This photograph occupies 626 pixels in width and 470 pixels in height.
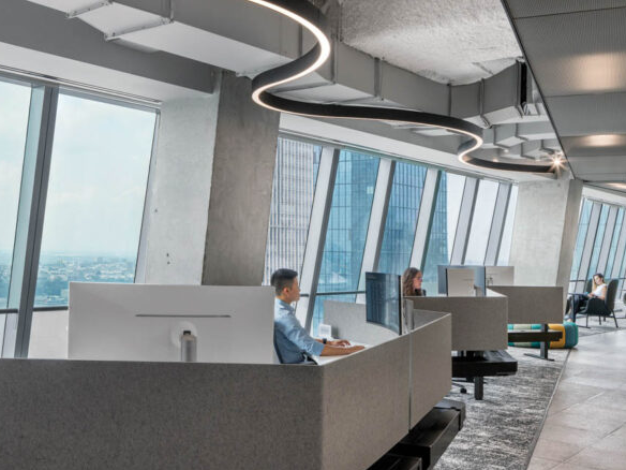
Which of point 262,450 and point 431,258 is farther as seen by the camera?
point 431,258

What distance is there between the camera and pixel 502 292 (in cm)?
770

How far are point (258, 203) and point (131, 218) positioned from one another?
1499 mm

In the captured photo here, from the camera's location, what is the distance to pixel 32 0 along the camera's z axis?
457 cm

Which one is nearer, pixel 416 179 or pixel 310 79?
pixel 310 79

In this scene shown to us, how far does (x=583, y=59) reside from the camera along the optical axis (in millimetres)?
4403

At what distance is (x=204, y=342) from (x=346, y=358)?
2.41 feet

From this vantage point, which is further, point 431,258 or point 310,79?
point 431,258

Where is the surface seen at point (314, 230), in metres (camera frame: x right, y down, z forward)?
(0.03, -0.06, 10.05)

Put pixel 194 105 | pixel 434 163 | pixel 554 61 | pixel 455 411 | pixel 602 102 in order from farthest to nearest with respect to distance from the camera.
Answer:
pixel 434 163 → pixel 194 105 → pixel 602 102 → pixel 554 61 → pixel 455 411

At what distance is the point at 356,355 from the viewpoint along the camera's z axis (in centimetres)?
213

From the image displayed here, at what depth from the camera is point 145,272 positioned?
7.11 meters

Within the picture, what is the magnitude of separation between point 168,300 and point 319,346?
1.63 m

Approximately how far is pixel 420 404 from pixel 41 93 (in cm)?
514

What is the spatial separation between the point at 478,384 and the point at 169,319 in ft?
15.1

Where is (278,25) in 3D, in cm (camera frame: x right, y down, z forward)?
(-28, -171, 563)

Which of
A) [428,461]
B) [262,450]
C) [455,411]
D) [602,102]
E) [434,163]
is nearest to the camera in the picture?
[262,450]

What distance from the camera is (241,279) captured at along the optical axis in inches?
272

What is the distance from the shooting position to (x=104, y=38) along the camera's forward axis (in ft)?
19.3

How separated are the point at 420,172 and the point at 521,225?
3.13 meters

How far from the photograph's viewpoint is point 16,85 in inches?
252

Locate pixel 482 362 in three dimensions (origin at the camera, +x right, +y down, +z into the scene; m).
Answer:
(1.39, 1.04, 5.38)

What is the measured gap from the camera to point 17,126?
21.2 feet
